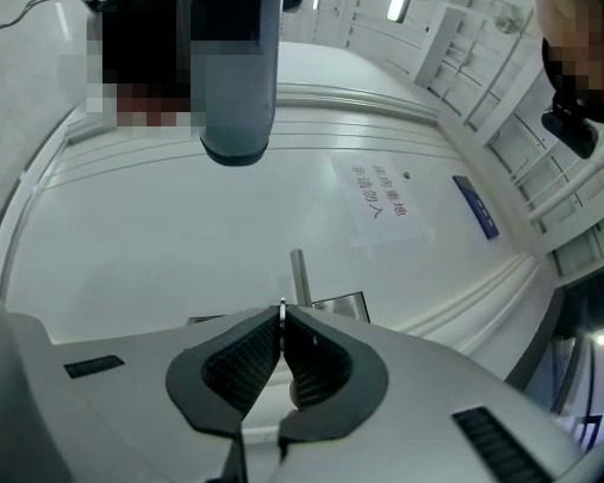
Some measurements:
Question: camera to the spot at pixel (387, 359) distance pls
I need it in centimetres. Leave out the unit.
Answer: 5.6

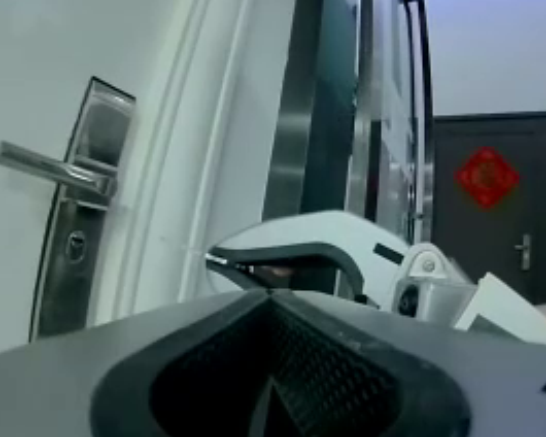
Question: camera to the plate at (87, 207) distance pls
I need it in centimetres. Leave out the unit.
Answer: 34.6

